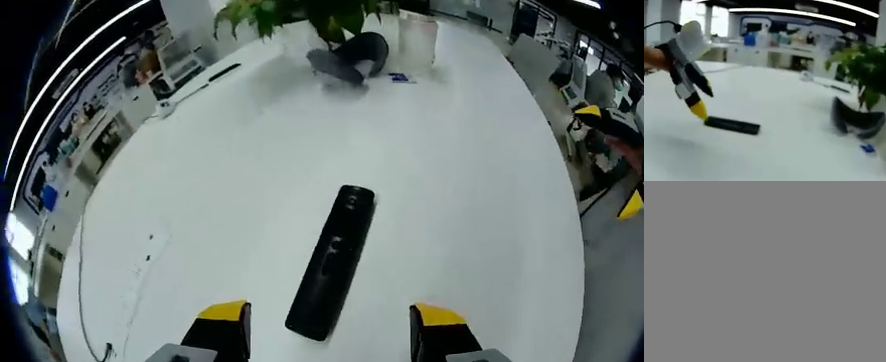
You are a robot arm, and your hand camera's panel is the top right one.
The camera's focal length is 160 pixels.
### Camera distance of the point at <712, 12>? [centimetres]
It's roughly 462.7 cm from the lens.

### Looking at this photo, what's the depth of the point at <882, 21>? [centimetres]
Its depth is about 239.8 cm.

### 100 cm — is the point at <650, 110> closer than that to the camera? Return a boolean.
True

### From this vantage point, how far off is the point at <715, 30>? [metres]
Close to 4.836 m.

